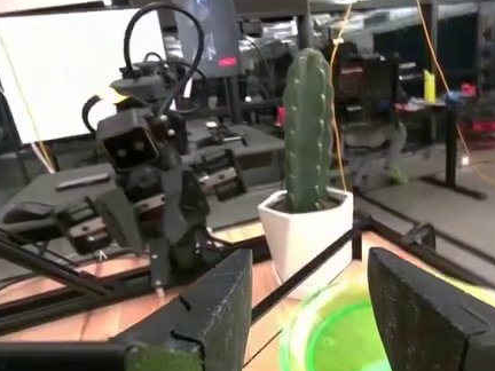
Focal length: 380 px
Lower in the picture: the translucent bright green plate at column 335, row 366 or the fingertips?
The translucent bright green plate at column 335, row 366

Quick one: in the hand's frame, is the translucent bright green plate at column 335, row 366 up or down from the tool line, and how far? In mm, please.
Down 125 millimetres

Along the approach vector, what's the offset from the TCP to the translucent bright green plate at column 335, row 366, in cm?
8.8 centimetres

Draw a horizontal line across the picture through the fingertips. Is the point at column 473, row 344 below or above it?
Below

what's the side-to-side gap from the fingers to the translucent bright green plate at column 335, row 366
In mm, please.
Right 24 millimetres

